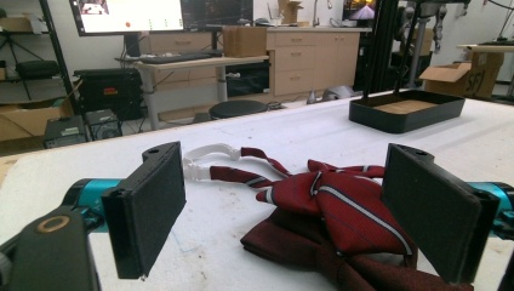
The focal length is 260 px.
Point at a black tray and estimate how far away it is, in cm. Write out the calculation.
Location: (439, 107)
Opposite edges: (352, 121), (463, 101)
Apparent span = sqrt((463 - 352)**2 + (121 - 101)**2) = 113 px
True span ~ 19.5 cm
Distance = focal length * true span / apparent span = 260 * 19.5 / 113 = 44.9 cm
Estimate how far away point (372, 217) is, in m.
0.156
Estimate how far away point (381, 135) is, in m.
0.378
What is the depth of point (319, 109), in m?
0.501
